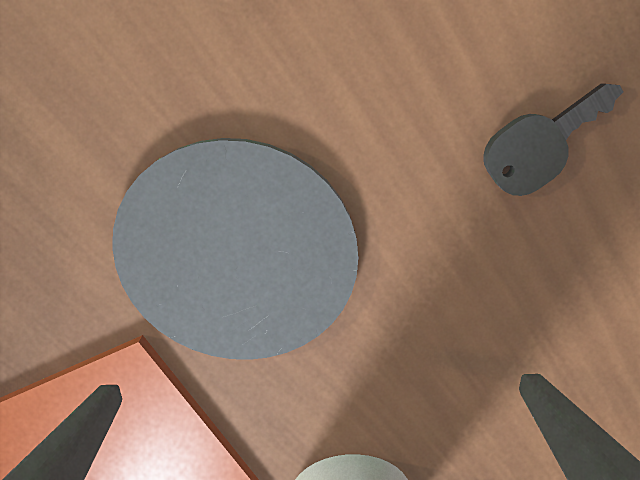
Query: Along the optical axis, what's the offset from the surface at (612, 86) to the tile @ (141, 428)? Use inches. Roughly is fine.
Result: Just about 2 inches.
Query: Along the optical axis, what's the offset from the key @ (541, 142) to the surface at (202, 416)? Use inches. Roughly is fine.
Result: Just about 2 inches.
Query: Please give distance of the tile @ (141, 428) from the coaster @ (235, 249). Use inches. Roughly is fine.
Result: Looks like 4 inches.
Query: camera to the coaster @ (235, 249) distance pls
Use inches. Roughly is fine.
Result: Around 6 inches.
